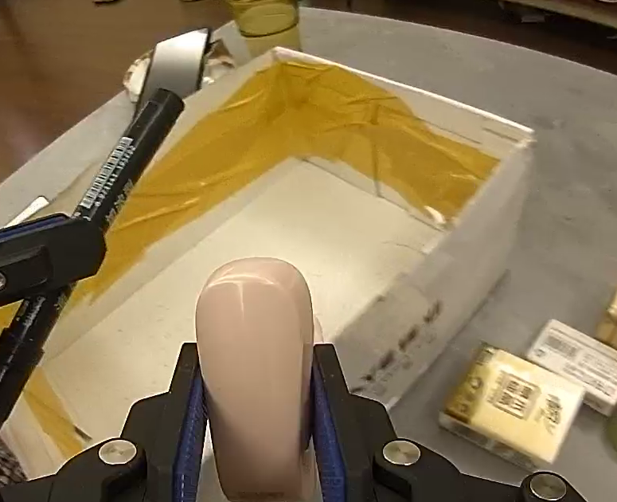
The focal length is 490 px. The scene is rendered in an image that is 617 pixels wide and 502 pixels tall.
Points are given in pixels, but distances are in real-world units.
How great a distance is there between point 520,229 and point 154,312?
299 millimetres

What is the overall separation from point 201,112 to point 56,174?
285mm

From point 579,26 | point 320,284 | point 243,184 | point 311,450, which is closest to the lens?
point 311,450

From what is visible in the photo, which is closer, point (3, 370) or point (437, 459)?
point (437, 459)

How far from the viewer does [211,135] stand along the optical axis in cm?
38.2

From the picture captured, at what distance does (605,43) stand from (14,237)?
177.3 cm

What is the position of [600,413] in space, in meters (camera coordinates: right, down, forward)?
(0.187, 0.103, 0.259)

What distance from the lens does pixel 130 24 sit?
2.229 m

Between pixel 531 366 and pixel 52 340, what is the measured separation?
347 millimetres

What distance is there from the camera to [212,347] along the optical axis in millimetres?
103

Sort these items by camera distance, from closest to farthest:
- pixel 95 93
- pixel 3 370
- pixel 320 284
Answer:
pixel 3 370 < pixel 320 284 < pixel 95 93

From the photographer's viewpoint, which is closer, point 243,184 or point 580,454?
point 580,454

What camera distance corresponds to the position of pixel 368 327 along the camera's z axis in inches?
8.06

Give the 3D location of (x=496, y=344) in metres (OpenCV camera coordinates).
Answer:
(0.126, 0.063, 0.308)

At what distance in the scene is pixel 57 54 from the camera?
2225mm

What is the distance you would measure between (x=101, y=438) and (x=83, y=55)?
2.341m

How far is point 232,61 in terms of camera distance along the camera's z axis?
1.956 feet

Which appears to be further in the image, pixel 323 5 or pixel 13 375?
pixel 323 5

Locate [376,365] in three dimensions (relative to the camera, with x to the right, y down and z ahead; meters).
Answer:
(0.033, 0.055, 0.230)

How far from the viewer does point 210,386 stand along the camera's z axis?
0.104 meters

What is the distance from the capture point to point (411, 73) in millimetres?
543

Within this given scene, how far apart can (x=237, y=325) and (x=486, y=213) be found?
18.6 centimetres

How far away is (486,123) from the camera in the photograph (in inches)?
11.00
